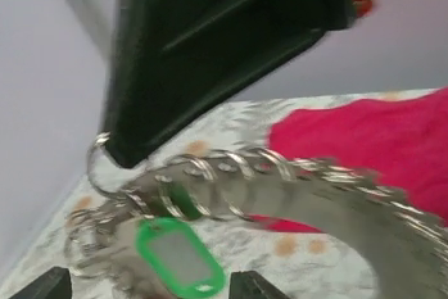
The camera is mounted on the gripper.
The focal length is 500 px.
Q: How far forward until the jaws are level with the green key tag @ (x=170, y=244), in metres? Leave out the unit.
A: 0.026
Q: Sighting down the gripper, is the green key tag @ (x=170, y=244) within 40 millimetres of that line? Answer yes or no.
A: Yes.
